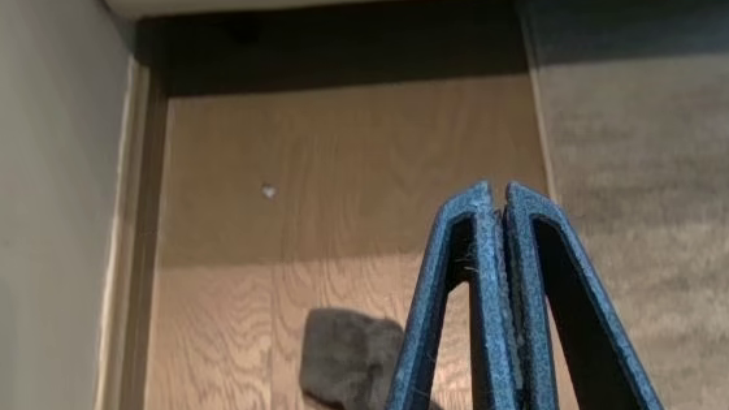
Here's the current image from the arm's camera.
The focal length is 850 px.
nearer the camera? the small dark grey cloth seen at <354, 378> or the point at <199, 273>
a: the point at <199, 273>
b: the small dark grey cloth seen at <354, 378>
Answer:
b
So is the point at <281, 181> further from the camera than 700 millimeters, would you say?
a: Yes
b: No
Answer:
a
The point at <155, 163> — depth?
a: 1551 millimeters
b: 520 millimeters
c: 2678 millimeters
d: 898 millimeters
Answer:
d
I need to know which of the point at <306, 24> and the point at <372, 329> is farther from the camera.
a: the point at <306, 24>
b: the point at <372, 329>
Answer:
a
